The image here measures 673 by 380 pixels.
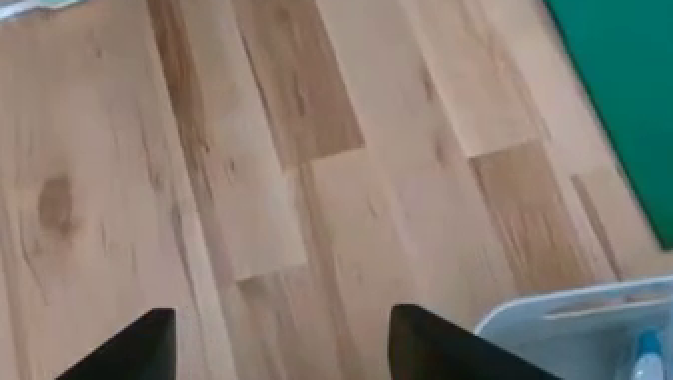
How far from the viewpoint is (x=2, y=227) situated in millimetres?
287

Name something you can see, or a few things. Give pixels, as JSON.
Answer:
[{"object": "clear bin", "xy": [670, 349]}]

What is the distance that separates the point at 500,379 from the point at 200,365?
217 millimetres

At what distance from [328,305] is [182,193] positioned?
8.7cm

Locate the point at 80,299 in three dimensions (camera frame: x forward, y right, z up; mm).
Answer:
(279, -117, -50)

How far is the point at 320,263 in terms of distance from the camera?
0.30 meters

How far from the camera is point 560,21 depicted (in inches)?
14.19

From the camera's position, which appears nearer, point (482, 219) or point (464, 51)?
point (482, 219)

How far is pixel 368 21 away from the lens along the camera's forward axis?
352 millimetres

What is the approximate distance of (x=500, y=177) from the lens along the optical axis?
0.33 m

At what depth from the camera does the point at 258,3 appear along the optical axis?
0.35 m

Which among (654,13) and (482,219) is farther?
(654,13)

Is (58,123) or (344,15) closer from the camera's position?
(58,123)

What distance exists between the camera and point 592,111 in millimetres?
344

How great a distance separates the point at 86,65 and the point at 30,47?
34 mm

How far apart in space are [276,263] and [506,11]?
7.25 inches

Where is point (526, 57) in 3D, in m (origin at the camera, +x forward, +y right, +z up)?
(0.353, 0.095, 0.068)

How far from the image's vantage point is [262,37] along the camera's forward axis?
34.2cm
